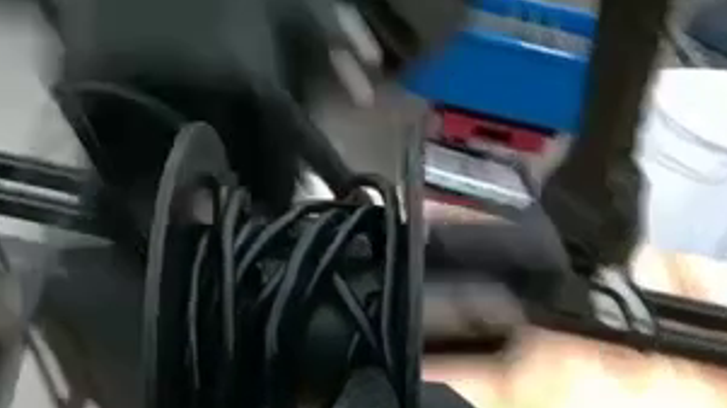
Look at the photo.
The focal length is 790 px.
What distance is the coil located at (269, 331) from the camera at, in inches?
4.6
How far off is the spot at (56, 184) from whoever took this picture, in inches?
28.7
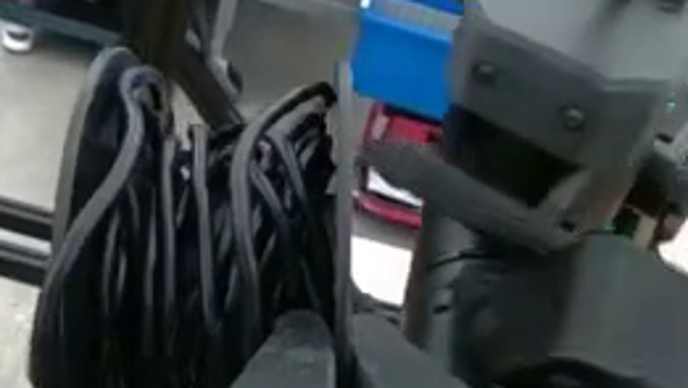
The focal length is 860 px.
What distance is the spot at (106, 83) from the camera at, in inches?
4.8
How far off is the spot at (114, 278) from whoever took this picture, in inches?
4.5
